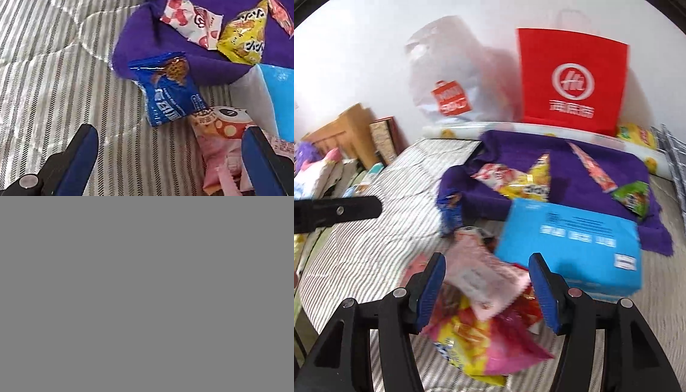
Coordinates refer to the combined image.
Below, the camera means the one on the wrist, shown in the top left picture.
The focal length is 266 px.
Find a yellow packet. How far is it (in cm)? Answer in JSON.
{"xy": [245, 32], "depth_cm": 28.5}
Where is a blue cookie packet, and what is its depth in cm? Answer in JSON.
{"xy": [167, 90], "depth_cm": 22.7}
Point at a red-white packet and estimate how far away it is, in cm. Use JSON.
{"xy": [191, 22], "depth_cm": 29.2}
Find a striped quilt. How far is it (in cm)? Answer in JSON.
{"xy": [6, 44], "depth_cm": 22.3}
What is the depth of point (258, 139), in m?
0.10
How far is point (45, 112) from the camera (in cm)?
20.6
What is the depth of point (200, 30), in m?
0.29
